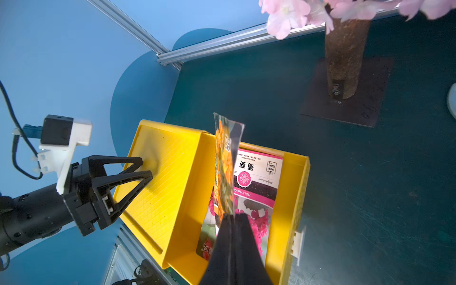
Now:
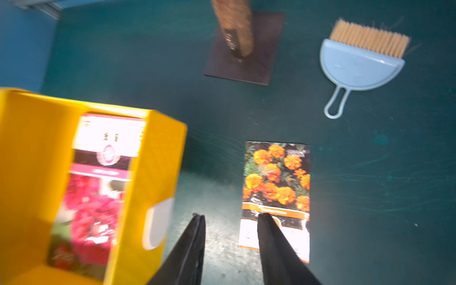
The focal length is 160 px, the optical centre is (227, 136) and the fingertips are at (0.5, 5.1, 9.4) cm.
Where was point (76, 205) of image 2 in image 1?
[218, 213]
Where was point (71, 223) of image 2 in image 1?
[215, 226]
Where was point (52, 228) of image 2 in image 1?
[201, 226]
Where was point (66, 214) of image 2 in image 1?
[211, 218]
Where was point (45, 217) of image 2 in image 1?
[194, 217]
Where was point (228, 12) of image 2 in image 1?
[343, 69]
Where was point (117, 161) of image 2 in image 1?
[249, 185]
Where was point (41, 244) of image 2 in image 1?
[193, 237]
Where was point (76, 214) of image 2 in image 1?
[218, 219]
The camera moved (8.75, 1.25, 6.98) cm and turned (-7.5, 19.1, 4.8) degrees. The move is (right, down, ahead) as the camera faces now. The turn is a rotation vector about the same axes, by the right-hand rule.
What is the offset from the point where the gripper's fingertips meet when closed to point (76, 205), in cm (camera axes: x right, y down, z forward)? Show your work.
In image 1: (218, 213)
Lens distortion: small
Corrected for the turn = (218, 213) rotated by (7.5, -19.1, -4.8) degrees = (169, 196)
Parallax in x = 169 - 76 = 93 px
Pixels from centre = 169 - 227 = -58 px
Depth = (focal length × move right - pixels from centre × move ahead) / parallax = (160 × 8.75 - (-58) × 6.98) / 93 = (1400 - (-404.84)) / 93 = 1804.84 / 93 = 19.4 cm
Right of the camera ≈ -18.4 cm
Down from the camera ≈ 7.8 cm
From the fingertips = (right, down, depth) - fingertips = (-18.4, 7.8, 19.4) - (0.5, 5.1, 9.4) = (-18.9, 2.7, 10.0) cm
Between the fingers? no
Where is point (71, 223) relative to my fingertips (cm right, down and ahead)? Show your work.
In image 1: (215, 226)
Lens distortion: small
Corrected for the turn = (215, 226) rotated by (7.5, -19.1, -4.8) degrees = (168, 208)
Parallax in x = 168 - 71 = 97 px
Pixels from centre = 168 - 227 = -59 px
Depth = (focal length × move right - pixels from centre × move ahead) / parallax = (160 × 8.75 - (-59) × 6.98) / 97 = (1400 - (-411.82)) / 97 = 1811.82 / 97 = 18.7 cm
Right of the camera ≈ -18.3 cm
Down from the camera ≈ 9.5 cm
From the fingertips = (right, down, depth) - fingertips = (-18.3, 9.5, 18.7) - (0.5, 5.1, 9.4) = (-18.8, 4.4, 9.3) cm
Between the fingers? no
